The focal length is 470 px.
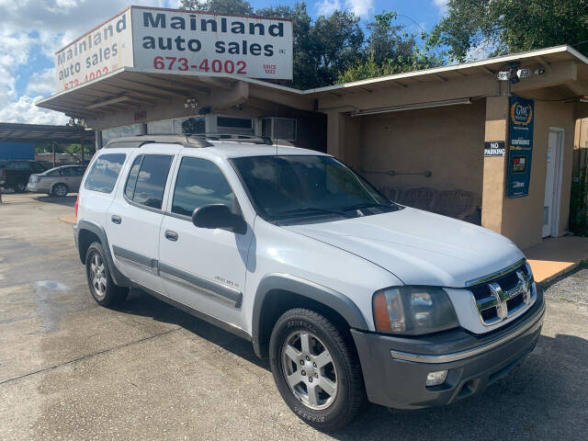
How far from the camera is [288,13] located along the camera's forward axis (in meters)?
29.4

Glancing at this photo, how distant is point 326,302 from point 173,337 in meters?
2.33

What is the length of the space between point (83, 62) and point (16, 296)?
8266 millimetres

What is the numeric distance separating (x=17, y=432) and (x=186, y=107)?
852cm

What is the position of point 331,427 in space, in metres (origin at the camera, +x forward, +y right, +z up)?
(2.94, 0.23, -1.29)

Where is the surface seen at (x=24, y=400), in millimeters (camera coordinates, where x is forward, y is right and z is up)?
(3439, -1964, -1308)

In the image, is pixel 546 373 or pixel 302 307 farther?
pixel 546 373

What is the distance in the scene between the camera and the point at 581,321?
16.4 ft

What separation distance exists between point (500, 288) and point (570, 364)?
66.1 inches

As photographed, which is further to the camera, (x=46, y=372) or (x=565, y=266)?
(x=565, y=266)

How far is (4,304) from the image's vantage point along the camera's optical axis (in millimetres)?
5648

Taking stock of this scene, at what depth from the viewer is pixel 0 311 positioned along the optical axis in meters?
5.38

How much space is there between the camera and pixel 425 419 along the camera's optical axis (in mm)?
3166

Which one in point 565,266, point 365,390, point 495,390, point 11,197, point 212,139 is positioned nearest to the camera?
point 365,390

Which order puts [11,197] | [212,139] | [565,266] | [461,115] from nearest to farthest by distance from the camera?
[212,139] → [565,266] → [461,115] → [11,197]

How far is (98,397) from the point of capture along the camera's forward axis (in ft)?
11.4

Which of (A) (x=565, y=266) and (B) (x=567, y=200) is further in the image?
(B) (x=567, y=200)

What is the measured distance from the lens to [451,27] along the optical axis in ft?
59.1

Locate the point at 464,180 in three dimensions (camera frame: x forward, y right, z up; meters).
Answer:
(9.11, 3.29, 0.77)

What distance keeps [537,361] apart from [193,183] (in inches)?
130

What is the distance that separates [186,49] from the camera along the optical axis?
33.3 feet

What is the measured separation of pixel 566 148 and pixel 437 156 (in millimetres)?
2447

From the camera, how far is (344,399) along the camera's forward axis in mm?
2777
